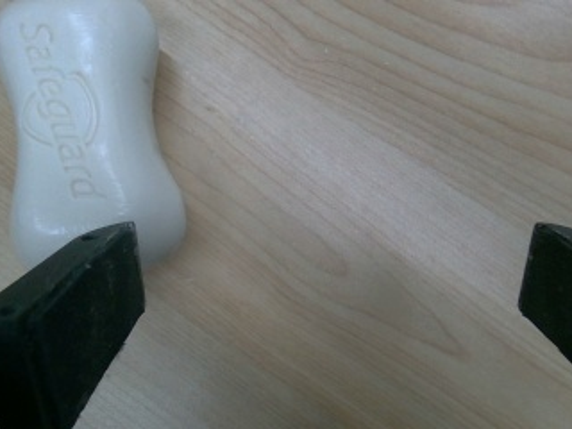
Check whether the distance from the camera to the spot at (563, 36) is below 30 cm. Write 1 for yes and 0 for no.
1

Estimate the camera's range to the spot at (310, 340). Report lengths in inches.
5.2

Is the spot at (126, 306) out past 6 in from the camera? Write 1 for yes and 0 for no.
0

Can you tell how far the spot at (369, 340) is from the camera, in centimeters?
13.1

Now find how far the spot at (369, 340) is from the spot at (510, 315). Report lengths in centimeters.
5.0

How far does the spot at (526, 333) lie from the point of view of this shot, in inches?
5.1

